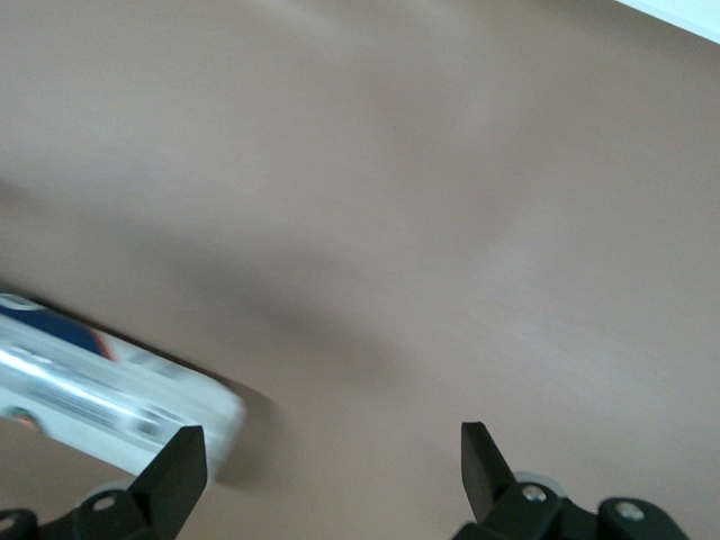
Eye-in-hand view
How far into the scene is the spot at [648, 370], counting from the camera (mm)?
I'd say 316 millimetres.

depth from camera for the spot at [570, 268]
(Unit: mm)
Its depth is about 324 millimetres.

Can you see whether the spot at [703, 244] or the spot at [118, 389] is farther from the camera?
The spot at [703, 244].

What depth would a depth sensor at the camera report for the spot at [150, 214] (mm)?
About 343 millimetres from the camera.

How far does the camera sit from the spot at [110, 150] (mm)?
The depth is 347 millimetres.

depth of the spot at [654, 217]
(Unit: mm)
321 millimetres from the camera.

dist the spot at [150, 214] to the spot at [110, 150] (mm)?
Close to 63 millimetres.

